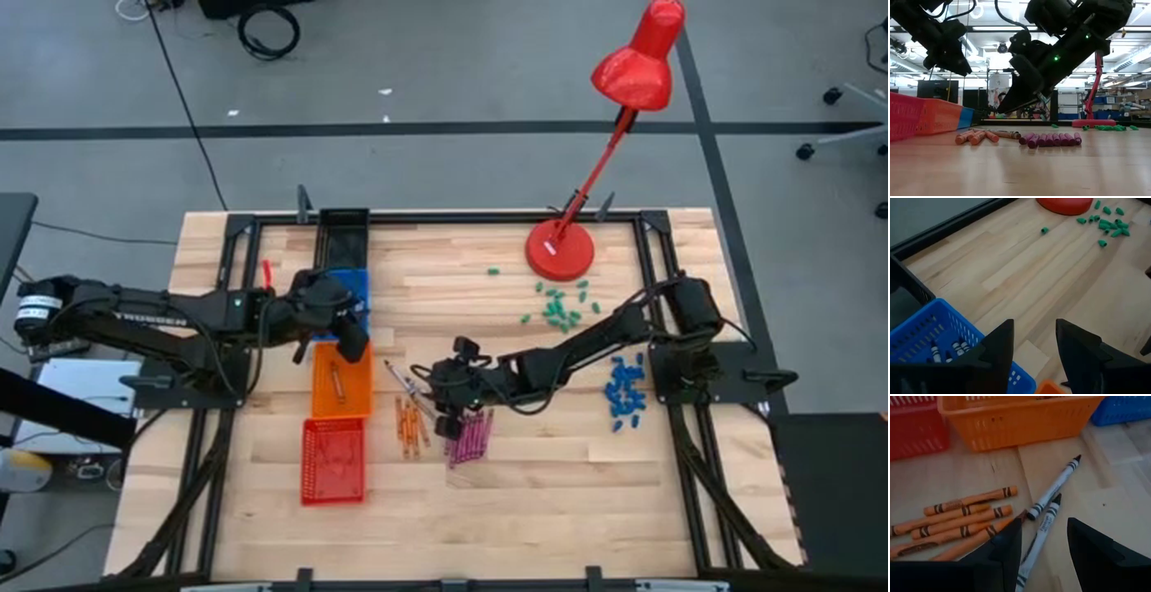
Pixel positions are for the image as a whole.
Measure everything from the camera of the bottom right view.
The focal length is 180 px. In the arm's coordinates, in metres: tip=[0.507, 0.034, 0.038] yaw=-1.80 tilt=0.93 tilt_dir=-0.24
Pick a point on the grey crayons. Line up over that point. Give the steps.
Grey crayons: pixel (1056, 489)
Spot straight below the gripper: (1039, 543)
Offset right in the image ≈ 0.017 m
Offset up in the image ≈ 0.051 m
Image right, in the arm's axes = (cos(yaw), sin(yaw)) = (cos(-1.80), sin(-1.80)) = (-0.227, -0.974)
Image up, in the arm's axes = (-sin(yaw), cos(yaw)) = (0.974, -0.227)
Move = offset right × image right + offset up × image up = 0.017 × (-0.227, -0.974) + 0.051 × (0.974, -0.227) = (0.046, -0.028) m
Goal = tip + move = (0.507, 0.034) + (0.046, -0.028) = (0.553, 0.006) m
Distance to move = √(0.046² + (-0.028)²) = 0.054 m
Lined up to begin with (within 0.02 m)? 0.054 ≥ 0.02, so no
